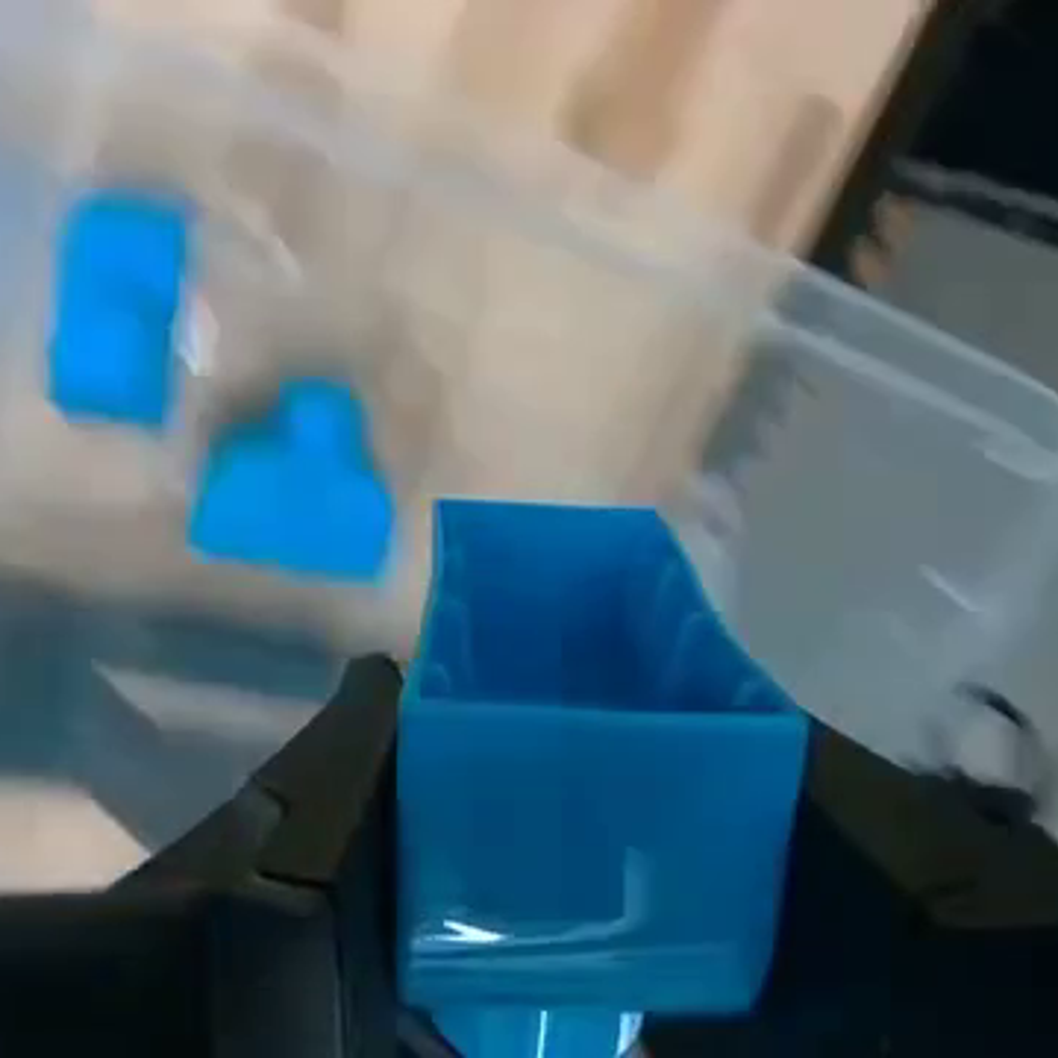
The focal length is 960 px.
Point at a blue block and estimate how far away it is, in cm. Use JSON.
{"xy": [592, 771], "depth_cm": 7.5}
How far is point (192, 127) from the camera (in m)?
0.27
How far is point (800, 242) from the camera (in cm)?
32.6
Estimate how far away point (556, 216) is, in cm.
30.3
